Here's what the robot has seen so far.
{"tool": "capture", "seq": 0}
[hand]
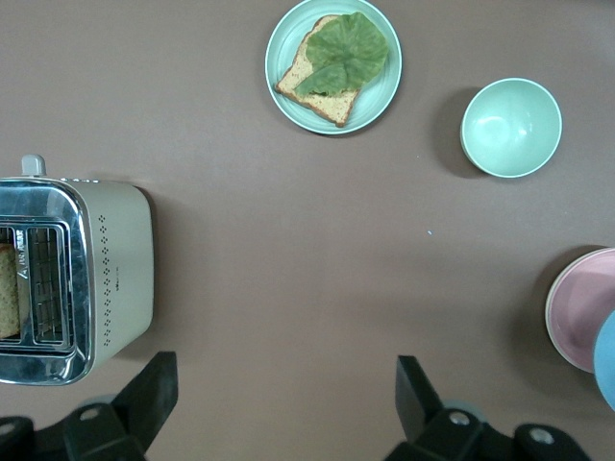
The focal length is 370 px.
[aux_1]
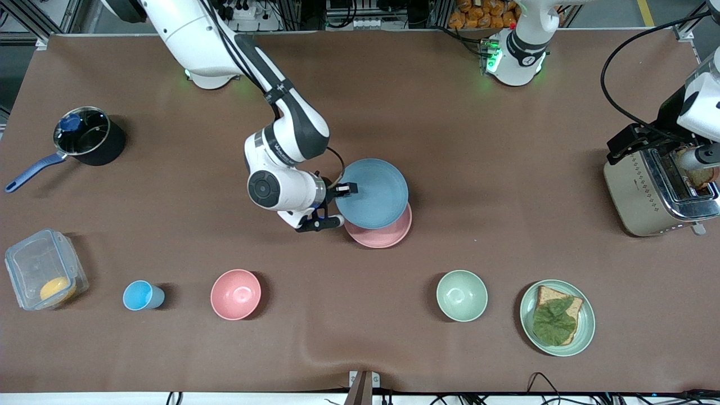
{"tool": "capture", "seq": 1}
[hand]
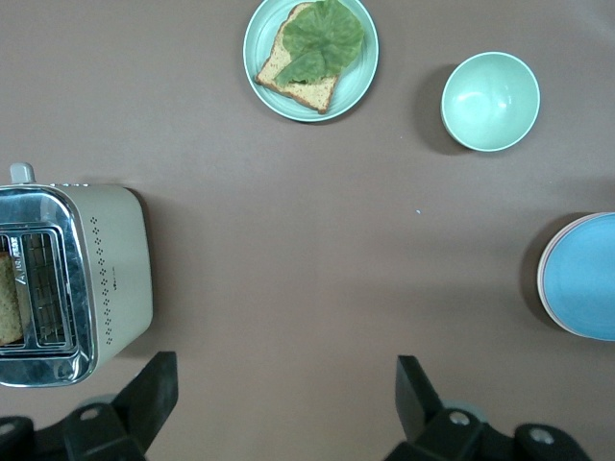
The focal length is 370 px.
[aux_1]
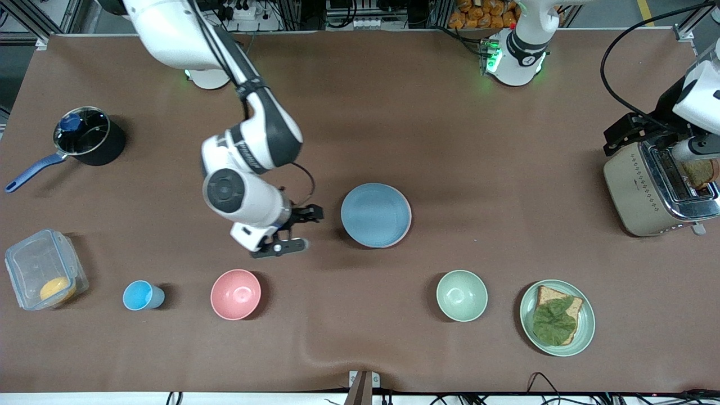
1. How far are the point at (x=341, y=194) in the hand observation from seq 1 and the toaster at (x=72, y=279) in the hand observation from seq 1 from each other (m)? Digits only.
0.383
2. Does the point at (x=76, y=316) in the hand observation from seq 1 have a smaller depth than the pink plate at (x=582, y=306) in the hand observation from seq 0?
Yes
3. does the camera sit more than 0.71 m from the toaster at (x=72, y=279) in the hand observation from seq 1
No
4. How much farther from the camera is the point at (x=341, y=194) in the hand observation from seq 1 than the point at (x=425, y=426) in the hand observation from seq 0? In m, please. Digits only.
0.478
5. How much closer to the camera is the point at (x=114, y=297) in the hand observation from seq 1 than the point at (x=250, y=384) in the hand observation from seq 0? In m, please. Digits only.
0.121
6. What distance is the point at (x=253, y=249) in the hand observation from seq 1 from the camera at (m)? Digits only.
0.604
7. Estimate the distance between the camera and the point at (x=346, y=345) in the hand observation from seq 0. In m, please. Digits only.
0.603
